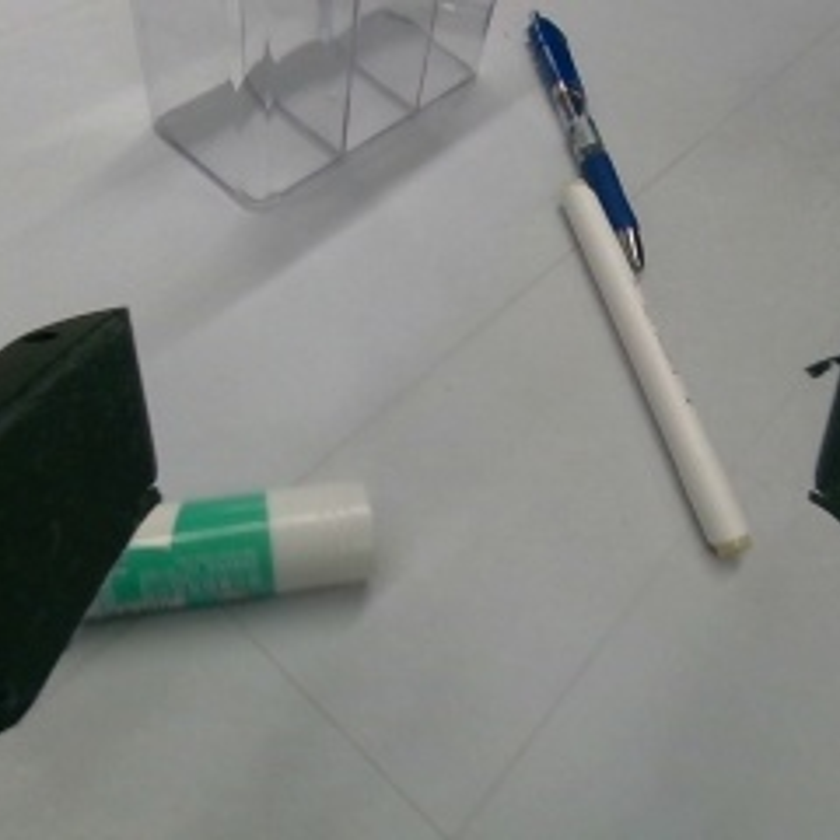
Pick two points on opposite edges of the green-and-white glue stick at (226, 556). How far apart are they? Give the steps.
True span: about 2.6 cm
Edge pixels: (219, 497), (232, 601)
Apparent span = sqrt((232 - 219)^2 + (601 - 497)^2) = 105 px
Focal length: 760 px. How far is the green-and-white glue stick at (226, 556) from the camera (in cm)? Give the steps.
Depth = focal length * true span / apparent span = 760 * 2.6 / 105 = 18.8 cm
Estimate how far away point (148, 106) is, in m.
0.265
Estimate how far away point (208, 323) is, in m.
0.234
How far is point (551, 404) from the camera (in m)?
0.240
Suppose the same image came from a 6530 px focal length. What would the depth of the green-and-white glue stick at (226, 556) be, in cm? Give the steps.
Depth = focal length * true span / apparent span = 6530 * 2.6 / 105 = 161.7 cm
